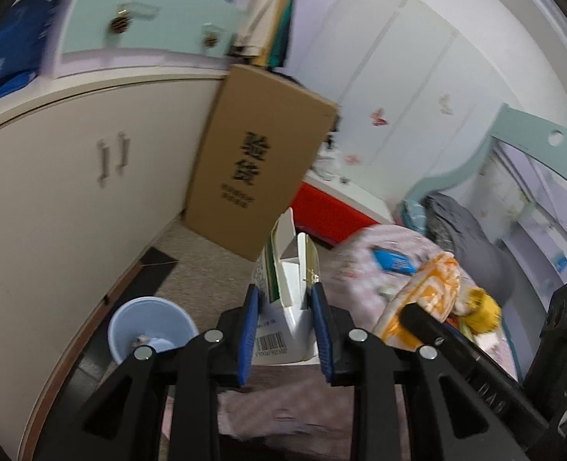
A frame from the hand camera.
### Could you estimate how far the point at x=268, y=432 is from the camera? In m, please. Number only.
0.25

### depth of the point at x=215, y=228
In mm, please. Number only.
1137

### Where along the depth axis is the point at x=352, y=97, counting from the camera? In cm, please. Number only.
129

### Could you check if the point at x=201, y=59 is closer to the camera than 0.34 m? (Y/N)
N

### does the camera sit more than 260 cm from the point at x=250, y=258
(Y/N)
N

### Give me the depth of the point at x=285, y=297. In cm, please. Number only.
11

